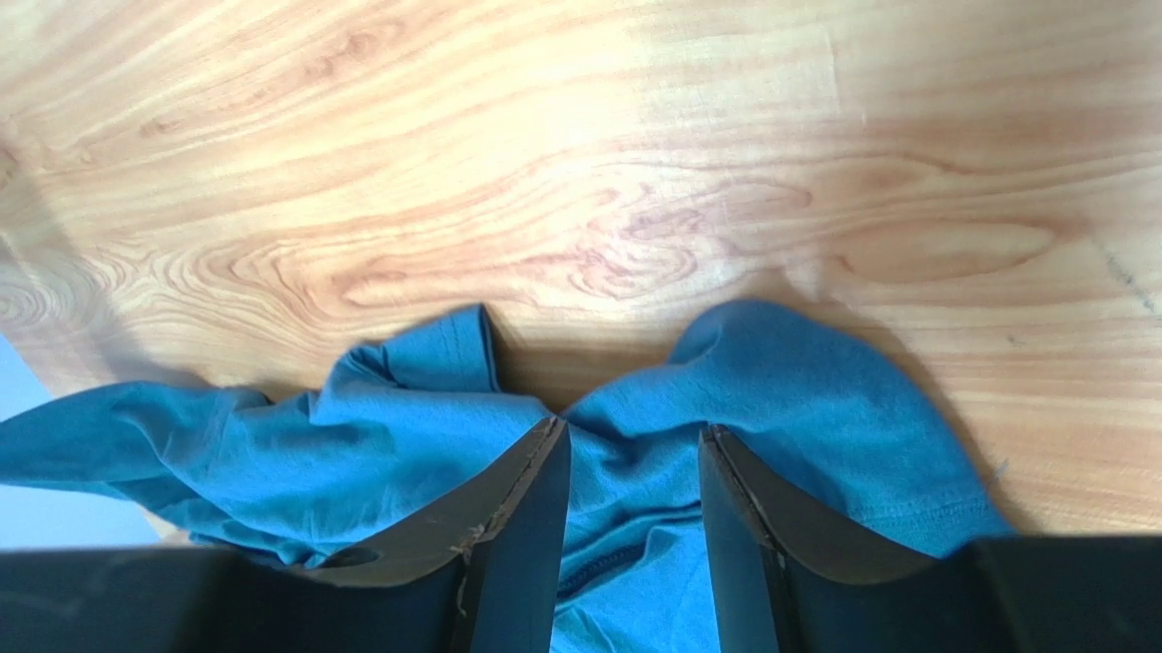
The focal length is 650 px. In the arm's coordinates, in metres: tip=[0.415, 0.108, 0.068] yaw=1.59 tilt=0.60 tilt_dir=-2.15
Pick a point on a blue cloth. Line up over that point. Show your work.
Blue cloth: at (296, 474)
Where the gripper would land: (702, 353)
Offset right in the image ≈ -0.213 m
Offset up in the image ≈ -0.128 m
Image right, in the arm's axes = (cos(yaw), sin(yaw)) = (cos(1.59), sin(1.59)) = (-0.019, 1.000)
Image up, in the arm's axes = (-sin(yaw), cos(yaw)) = (-1.000, -0.019)
Move = offset right · image right + offset up · image up = -0.213 · (-0.019, 1.000) + (-0.128) · (-1.000, -0.019) = (0.132, -0.211) m
Goal = tip + move = (0.415, 0.108) + (0.132, -0.211) = (0.547, -0.103) m
Distance to move = √(0.132² + (-0.211)²) = 0.249 m
Lined up before moving (within 0.02 m)? 0.249 ≥ 0.02, so no
